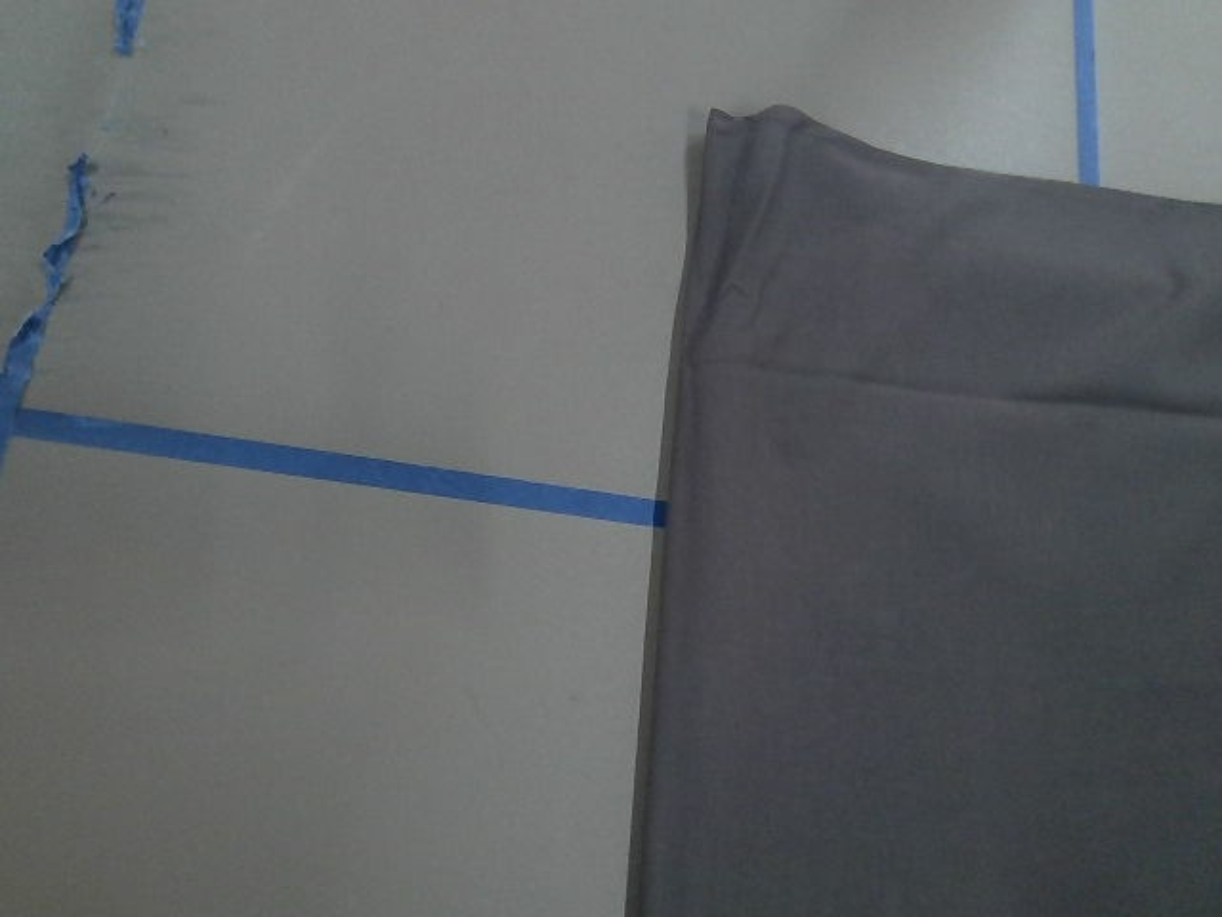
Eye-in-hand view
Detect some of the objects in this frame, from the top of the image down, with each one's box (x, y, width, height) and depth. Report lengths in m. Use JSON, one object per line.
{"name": "blue tape strip", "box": [1075, 0, 27, 185], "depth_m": 0.406}
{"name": "gray cloth", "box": [640, 109, 582, 808], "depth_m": 0.326}
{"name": "blue tape strip", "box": [0, 155, 90, 311], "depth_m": 0.299}
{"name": "blue tape strip", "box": [13, 409, 653, 118], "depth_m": 0.299}

